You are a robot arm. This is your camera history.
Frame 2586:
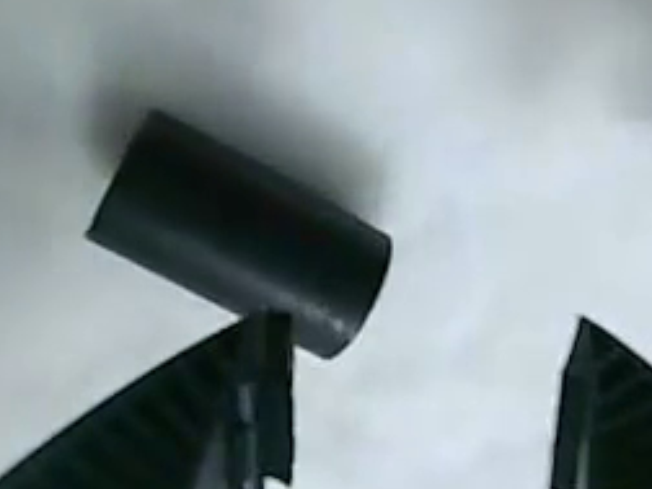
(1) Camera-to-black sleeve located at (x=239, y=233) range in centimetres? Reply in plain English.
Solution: The camera is 13.2 centimetres from the black sleeve located at (x=239, y=233).
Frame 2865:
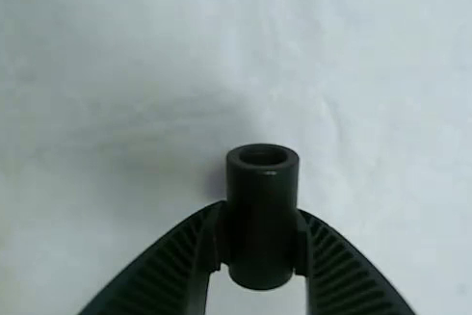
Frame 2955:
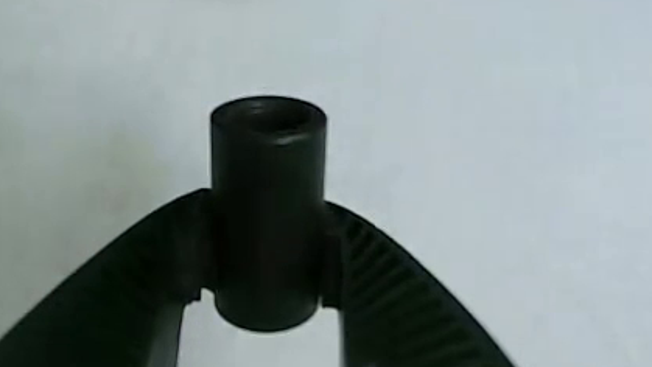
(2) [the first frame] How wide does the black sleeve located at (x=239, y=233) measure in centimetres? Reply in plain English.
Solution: Probably around 1.7 centimetres.
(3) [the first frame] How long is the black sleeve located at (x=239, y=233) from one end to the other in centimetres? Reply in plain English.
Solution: It's about 3.3 centimetres long.
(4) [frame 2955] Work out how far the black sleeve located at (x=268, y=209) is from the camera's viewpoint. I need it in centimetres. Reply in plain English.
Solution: I'd estimate 11.6 centimetres.
